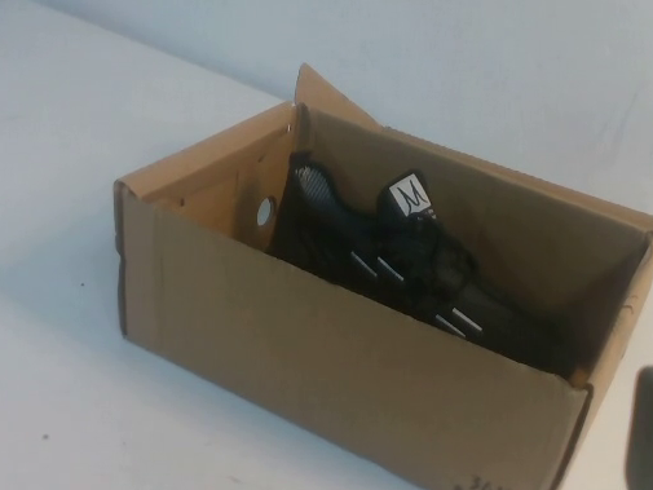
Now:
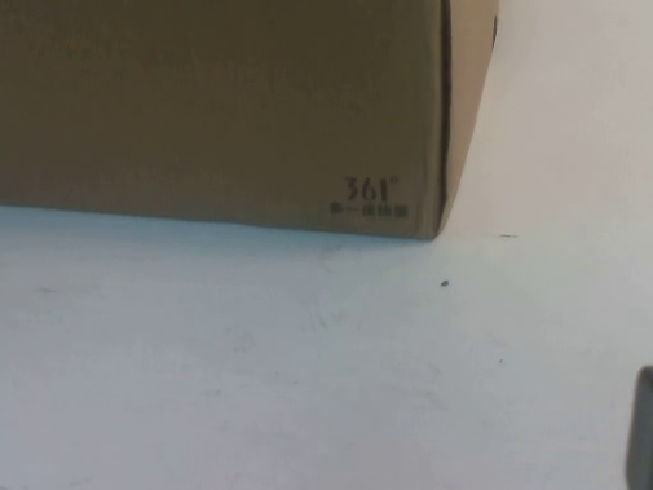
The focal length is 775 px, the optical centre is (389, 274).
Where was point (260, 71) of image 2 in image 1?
[440, 391]
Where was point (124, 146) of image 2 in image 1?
[323, 390]
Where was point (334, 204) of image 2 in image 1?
[457, 487]
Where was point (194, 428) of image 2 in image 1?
out of view
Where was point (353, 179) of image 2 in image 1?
[479, 477]
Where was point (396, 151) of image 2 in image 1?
[518, 475]
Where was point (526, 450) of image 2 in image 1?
out of view
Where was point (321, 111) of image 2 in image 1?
[473, 430]
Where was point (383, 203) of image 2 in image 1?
out of view
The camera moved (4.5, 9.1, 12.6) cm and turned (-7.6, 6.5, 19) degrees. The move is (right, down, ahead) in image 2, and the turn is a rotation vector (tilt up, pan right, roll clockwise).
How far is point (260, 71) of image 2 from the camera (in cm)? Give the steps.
Same point in image 1: (440, 391)
Lens distortion: small
With the camera's turn undone = (440, 391) rotated by (7.6, -6.5, -19) degrees = (371, 281)
Parallax in y = 281 - 71 = 210 px
Pixels from centre = 281 - 274 = 7 px
Depth = (focal length * move down - pixels from centre * move ahead) / parallax = (775 * 9.1 - 7 * 12.6) / 210 = (7052.5 - 88.2) / 210 = 6964.3 / 210 = 33.2 cm
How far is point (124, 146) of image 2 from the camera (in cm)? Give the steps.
Same point in image 1: (323, 390)
Lens distortion: small
With the camera's turn undone = (323, 390) rotated by (7.6, -6.5, -19) degrees = (261, 319)
Parallax in y = 319 - 146 = 173 px
Pixels from centre = 319 - 274 = 45 px
Depth = (focal length * move down - pixels from centre * move ahead) / parallax = (775 * 9.1 - 45 * 12.6) / 173 = (7052.5 - 567) / 173 = 6485.5 / 173 = 37.5 cm
